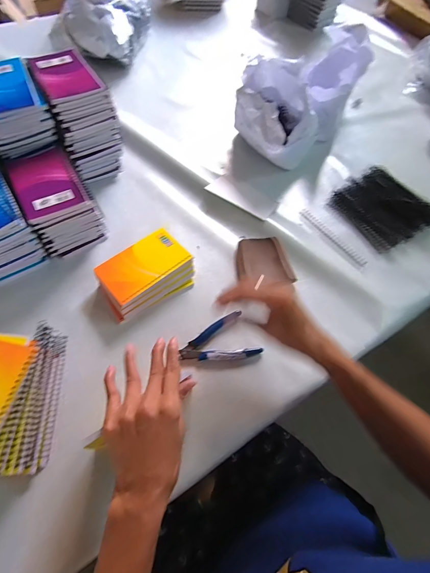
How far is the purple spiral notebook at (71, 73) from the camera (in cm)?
48.8
